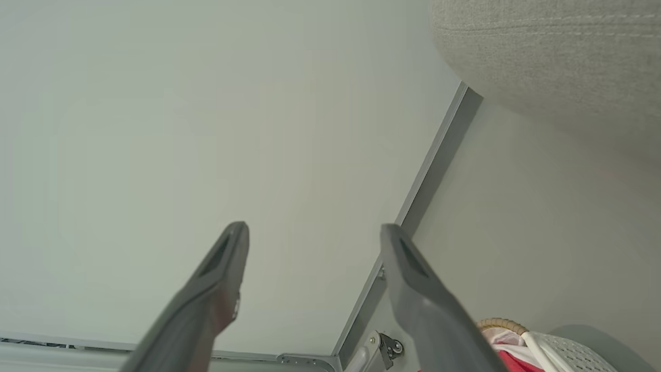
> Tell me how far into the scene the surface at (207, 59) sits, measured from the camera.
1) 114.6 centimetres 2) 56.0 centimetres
2
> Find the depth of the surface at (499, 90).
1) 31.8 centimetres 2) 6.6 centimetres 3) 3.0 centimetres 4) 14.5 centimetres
1
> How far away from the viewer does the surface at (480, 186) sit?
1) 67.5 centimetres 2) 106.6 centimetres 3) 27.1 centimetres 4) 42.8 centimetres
1
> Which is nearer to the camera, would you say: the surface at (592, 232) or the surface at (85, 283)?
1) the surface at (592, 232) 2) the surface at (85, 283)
1
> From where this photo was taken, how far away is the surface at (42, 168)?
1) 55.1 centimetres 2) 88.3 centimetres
1
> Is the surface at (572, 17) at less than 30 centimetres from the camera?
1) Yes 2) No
1
